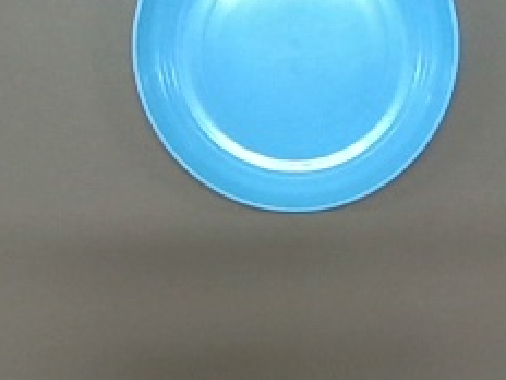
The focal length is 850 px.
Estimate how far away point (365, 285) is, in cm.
56.9
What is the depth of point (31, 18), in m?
0.532
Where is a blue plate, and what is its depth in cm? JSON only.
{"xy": [295, 22], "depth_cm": 52.6}
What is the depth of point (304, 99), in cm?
53.7
